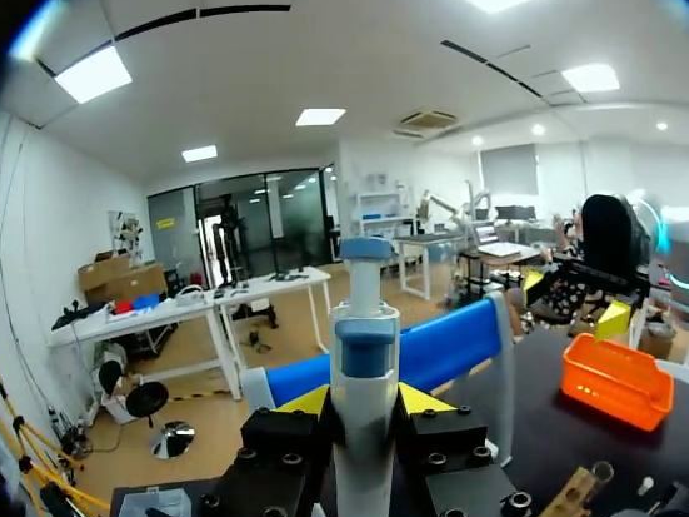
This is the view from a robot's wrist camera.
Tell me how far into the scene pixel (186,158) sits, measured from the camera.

374 cm.

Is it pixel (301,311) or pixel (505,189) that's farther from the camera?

Pixel (505,189).

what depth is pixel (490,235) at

214 cm.

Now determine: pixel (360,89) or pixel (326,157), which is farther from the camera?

Pixel (326,157).

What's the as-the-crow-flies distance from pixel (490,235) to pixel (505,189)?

401 cm.

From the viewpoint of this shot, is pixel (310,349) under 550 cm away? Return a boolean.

True

